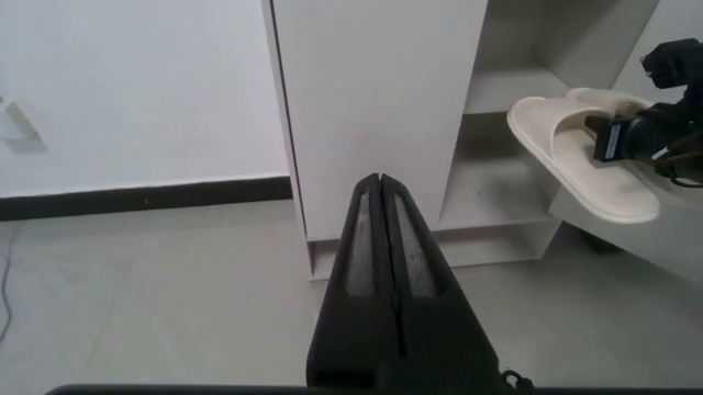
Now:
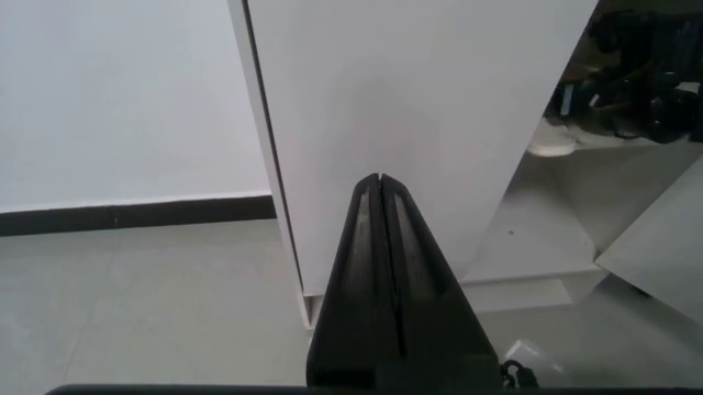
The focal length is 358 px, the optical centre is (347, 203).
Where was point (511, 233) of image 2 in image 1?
[477, 192]
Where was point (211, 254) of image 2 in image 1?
[228, 227]
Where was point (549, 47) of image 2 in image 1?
[466, 19]
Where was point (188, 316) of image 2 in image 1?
[211, 275]
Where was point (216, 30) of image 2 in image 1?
[240, 35]
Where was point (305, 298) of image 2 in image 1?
[309, 244]
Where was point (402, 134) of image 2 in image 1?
[377, 84]
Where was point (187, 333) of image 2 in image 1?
[210, 288]
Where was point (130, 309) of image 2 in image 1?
[161, 272]
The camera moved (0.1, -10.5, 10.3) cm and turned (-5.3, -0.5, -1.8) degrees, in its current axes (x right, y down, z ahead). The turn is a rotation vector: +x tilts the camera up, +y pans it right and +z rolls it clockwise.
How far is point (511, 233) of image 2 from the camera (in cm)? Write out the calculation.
In image 1: (477, 192)
Lens distortion: small
Corrected for the turn = (477, 192) rotated by (5.3, 0.5, 1.8) degrees = (482, 163)
Shift in y = 163 - 233 = -70 px
Pixels from centre = 163 - 203 = -40 px
Depth = (focal length × move down - pixels from centre × move ahead) / shift = (358 × (-10.5) - (-40) × 10.3) / (-70) = (-3759 - (-412)) / (-70) = -3347 / (-70) = 47.8 cm
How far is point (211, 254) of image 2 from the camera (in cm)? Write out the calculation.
In image 1: (228, 227)
Lens distortion: small
Corrected for the turn = (228, 227) rotated by (5.3, 0.5, 1.8) degrees = (231, 190)
Shift in y = 190 - 254 = -64 px
Pixels from centre = 190 - 203 = -13 px
Depth = (focal length × move down - pixels from centre × move ahead) / shift = (358 × (-10.5) - (-13) × 10.3) / (-64) = (-3759 - (-133.9)) / (-64) = -3625.1 / (-64) = 56.6 cm
